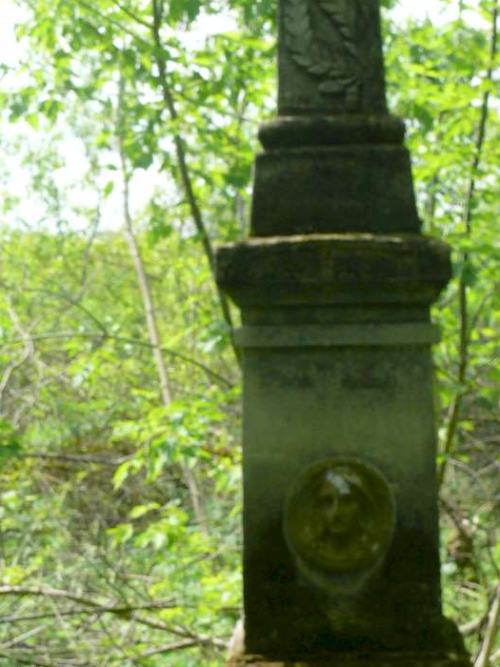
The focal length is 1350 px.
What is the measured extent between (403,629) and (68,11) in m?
3.45

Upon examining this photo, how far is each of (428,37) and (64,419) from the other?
749 centimetres

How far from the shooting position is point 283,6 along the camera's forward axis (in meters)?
4.06

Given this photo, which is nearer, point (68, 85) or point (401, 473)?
point (401, 473)

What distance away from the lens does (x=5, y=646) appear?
6221 mm

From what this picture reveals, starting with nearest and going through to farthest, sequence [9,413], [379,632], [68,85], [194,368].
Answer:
[379,632], [68,85], [194,368], [9,413]

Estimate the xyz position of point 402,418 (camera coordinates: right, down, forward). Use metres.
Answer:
(0.43, 0.24, 3.76)

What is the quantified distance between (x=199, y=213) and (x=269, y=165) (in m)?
2.41

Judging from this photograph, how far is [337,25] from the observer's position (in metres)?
4.00

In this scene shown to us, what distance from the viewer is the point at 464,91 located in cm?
500

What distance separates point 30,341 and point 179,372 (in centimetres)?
397

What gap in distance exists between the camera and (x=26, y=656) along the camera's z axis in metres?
6.23

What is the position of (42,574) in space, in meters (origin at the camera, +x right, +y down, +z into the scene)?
(-1.17, 1.35, 7.56)

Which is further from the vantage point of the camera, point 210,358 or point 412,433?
point 210,358

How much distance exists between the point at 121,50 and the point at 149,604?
2.56 metres

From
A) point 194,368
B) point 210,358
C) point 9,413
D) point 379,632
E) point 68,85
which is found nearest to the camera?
point 379,632

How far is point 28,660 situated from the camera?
626 centimetres

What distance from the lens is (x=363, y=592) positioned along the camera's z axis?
3723 millimetres

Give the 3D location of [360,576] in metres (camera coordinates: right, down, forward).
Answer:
(0.31, 0.68, 3.72)

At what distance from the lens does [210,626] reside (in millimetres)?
6702

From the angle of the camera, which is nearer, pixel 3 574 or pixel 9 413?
pixel 3 574

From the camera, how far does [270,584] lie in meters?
3.74

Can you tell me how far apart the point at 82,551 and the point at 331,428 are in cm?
459
